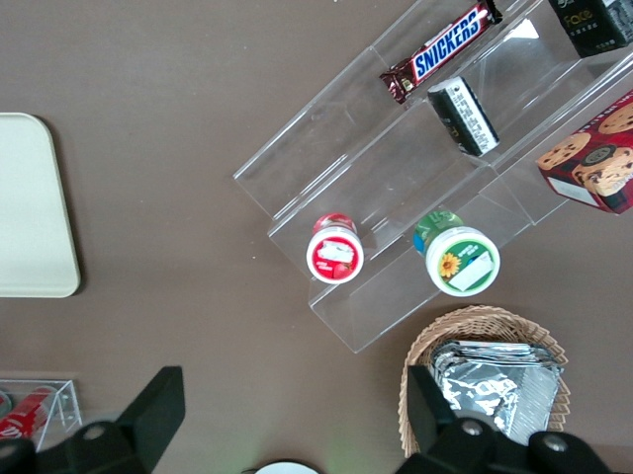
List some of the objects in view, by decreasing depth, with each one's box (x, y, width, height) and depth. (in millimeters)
1. clear plastic bin: [0, 379, 82, 72], 630 mm
2. red soda can: [0, 386, 56, 53], 570 mm
3. white plastic tray: [0, 113, 80, 184], 560 mm
4. wicker basket: [399, 306, 171, 151], 527 mm
5. silver foil package: [432, 341, 130, 104], 503 mm
6. clear plastic bin: [234, 0, 399, 352], 502 mm
7. snickers chocolate bar: [380, 0, 121, 104], 433 mm
8. white round object: [307, 225, 57, 59], 365 mm
9. snickers chocolate bar: [428, 77, 71, 80], 348 mm
10. white round object: [426, 226, 74, 71], 297 mm
11. red cookie box: [537, 90, 96, 123], 286 mm

